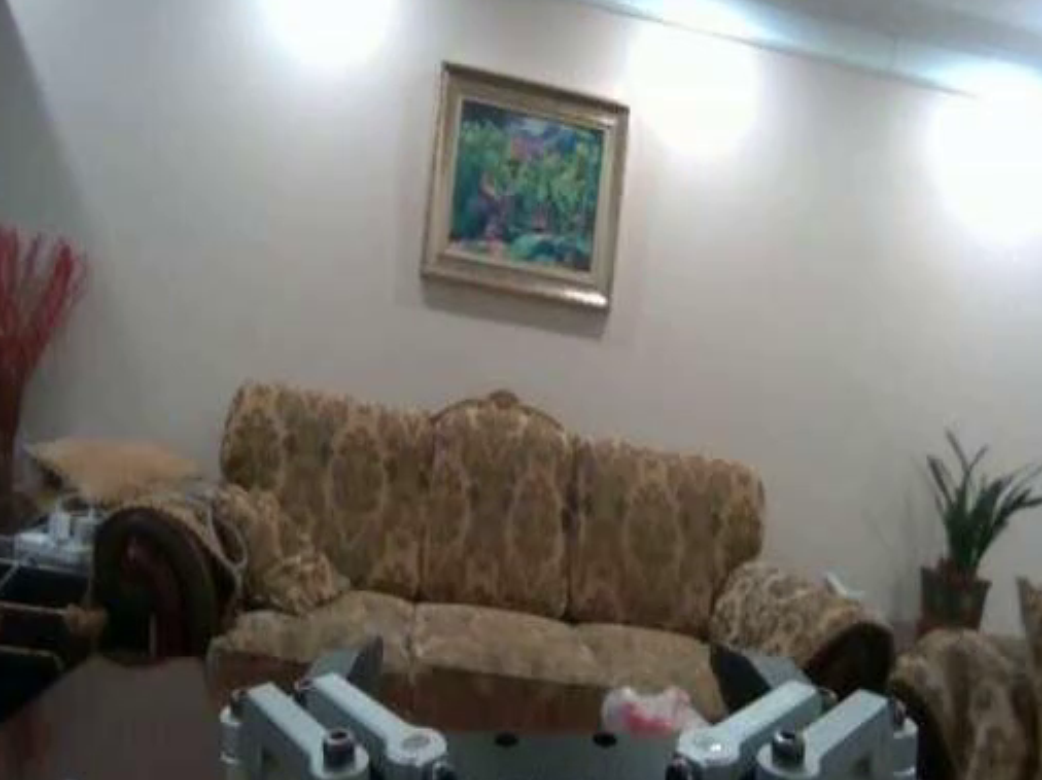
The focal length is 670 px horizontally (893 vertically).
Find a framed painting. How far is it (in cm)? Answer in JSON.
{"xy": [528, 153], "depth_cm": 278.9}
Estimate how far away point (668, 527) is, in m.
2.53
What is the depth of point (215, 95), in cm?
266.7
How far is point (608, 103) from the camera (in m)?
2.80
